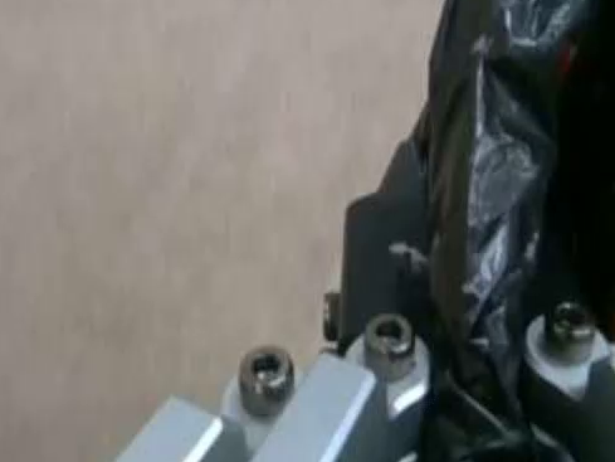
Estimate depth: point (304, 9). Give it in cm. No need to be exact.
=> Somewhere near 86 cm.
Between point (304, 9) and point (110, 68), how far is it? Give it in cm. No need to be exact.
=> Straight line: 27 cm.
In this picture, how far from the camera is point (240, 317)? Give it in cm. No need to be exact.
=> That's 55 cm.
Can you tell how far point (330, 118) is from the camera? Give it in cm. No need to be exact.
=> Approximately 71 cm.
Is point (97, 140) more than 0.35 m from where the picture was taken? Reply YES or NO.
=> YES
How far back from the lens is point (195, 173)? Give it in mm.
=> Point (195, 173) sits about 661 mm away.
